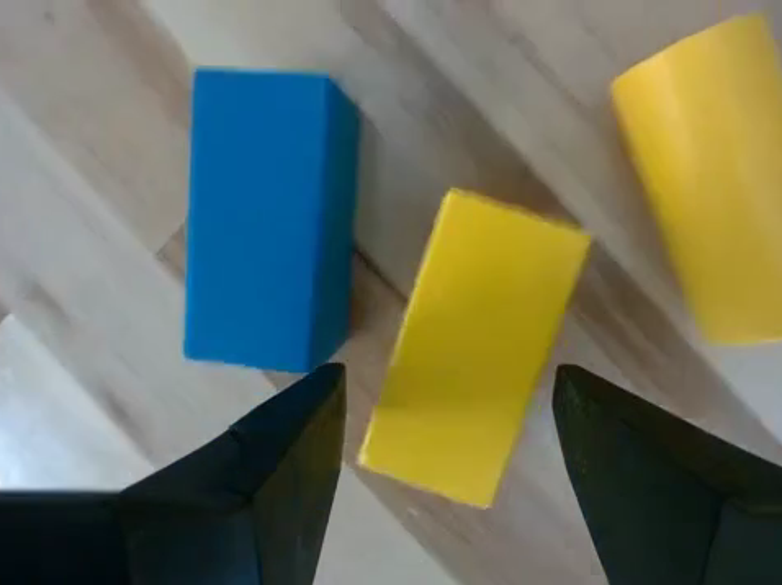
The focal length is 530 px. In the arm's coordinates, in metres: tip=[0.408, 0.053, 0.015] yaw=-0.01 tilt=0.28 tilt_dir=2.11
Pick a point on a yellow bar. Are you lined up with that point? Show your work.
Yellow bar: at (470, 342)
Spot straight below the gripper: (460, 391)
Error right in the picture: about 0.002 m
Error up in the picture: about 0.011 m
Picture right, in the arm's axes = (cos(yaw), sin(yaw)) = (cos(-0.01), sin(-0.01)) = (1.000, -0.010)
Picture up, in the arm's axes = (-sin(yaw), cos(yaw)) = (0.010, 1.000)
Move = error right * picture right + error up * picture up = 0.002 * (1.000, -0.010) + 0.011 * (0.010, 1.000) = (0.002, 0.011) m
Goal = tip + move = (0.408, 0.053) + (0.002, 0.011) = (0.410, 0.064) m
Distance to move = sqrt(0.002^2 + 0.011^2) = 0.011 m
Lined up (within 0.02 m)? 0.011 < 0.02, so yes
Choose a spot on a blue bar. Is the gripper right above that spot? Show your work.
Blue bar: at (267, 241)
Spot straight below the gripper: (460, 391)
Error right in the picture: about -0.039 m
Error up in the picture: about 0.031 m
Picture right, in the arm's axes = (cos(yaw), sin(yaw)) = (cos(-0.01), sin(-0.01)) = (1.000, -0.010)
Picture up, in the arm's axes = (-sin(yaw), cos(yaw)) = (0.010, 1.000)
Move = error right * picture right + error up * picture up = -0.039 * (1.000, -0.010) + 0.031 * (0.010, 1.000) = (-0.039, 0.031) m
Goal = tip + move = (0.408, 0.053) + (-0.039, 0.031) = (0.369, 0.084) m
Distance to move = sqrt((-0.039)^2 + 0.031^2) = 0.050 m
Lined up (within 0.02 m)? 0.050 >= 0.02, so no
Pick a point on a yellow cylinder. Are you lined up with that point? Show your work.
Yellow cylinder: at (735, 177)
Spot straight below the gripper: (460, 391)
Error right in the picture: about 0.051 m
Error up in the picture: about 0.043 m
Picture right, in the arm's axes = (cos(yaw), sin(yaw)) = (cos(-0.01), sin(-0.01)) = (1.000, -0.010)
Picture up, in the arm's axes = (-sin(yaw), cos(yaw)) = (0.010, 1.000)
Move = error right * picture right + error up * picture up = 0.051 * (1.000, -0.010) + 0.043 * (0.010, 1.000) = (0.051, 0.042) m
Goal = tip + move = (0.408, 0.053) + (0.051, 0.042) = (0.459, 0.095) m
Distance to move = sqrt(0.051^2 + 0.042^2) = 0.066 m
Lined up (within 0.02 m)? 0.066 >= 0.02, so no
